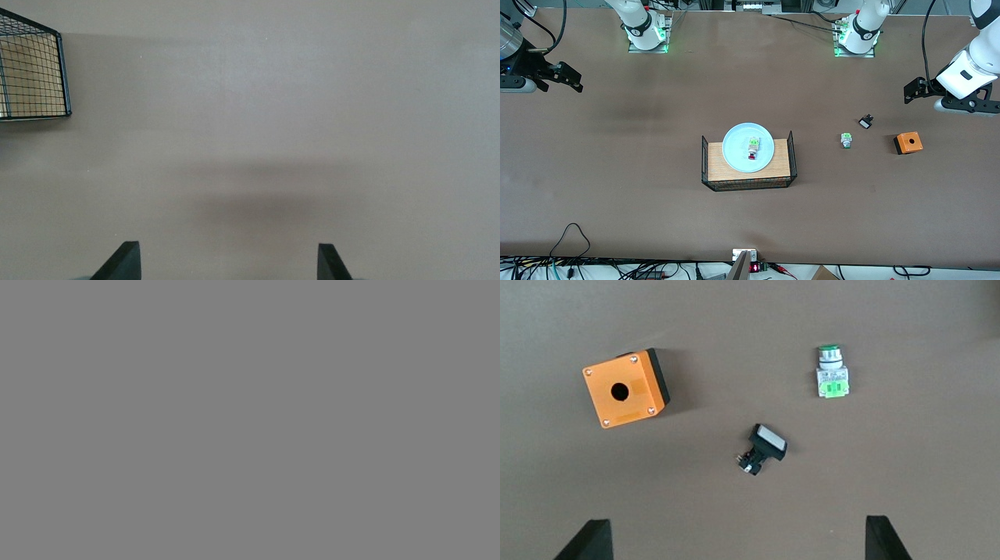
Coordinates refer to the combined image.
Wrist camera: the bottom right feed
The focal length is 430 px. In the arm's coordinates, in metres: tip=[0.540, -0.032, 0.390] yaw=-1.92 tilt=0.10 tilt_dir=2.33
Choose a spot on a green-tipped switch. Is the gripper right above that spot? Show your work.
Green-tipped switch: at (832, 375)
Spot straight below the gripper: (773, 360)
Error right in the picture ≈ 0.074 m
Error up in the picture ≈ -0.016 m
Picture right, in the arm's axes = (cos(yaw), sin(yaw)) = (cos(-1.92), sin(-1.92)) = (-0.342, -0.940)
Picture up, in the arm's axes = (-sin(yaw), cos(yaw)) = (0.940, -0.342)
Move = error right · picture right + error up · picture up = 0.074 · (-0.342, -0.940) + (-0.016) · (0.940, -0.342) = (-0.040, -0.064) m
Goal = tip + move = (0.540, -0.032) + (-0.040, -0.064) = (0.500, -0.096) m
Length of the move = √((-0.040)² + (-0.064)²) = 0.075 m
Lined up (within 0.02 m)? 0.075 ≥ 0.02, so no
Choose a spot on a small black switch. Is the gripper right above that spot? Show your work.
Small black switch: at (763, 448)
Spot straight below the gripper: (773, 360)
Error right in the picture ≈ -0.014 m
Error up in the picture ≈ -0.106 m
Picture right, in the arm's axes = (cos(yaw), sin(yaw)) = (cos(-1.92), sin(-1.92)) = (-0.342, -0.940)
Picture up, in the arm's axes = (-sin(yaw), cos(yaw)) = (0.940, -0.342)
Move = error right · picture right + error up · picture up = -0.014 · (-0.342, -0.940) + (-0.106) · (0.940, -0.342) = (-0.095, 0.049) m
Goal = tip + move = (0.540, -0.032) + (-0.095, 0.049) = (0.445, 0.017) m
Length of the move = √((-0.095)² + 0.049²) = 0.107 m
Lined up (within 0.02 m)? 0.107 ≥ 0.02, so no
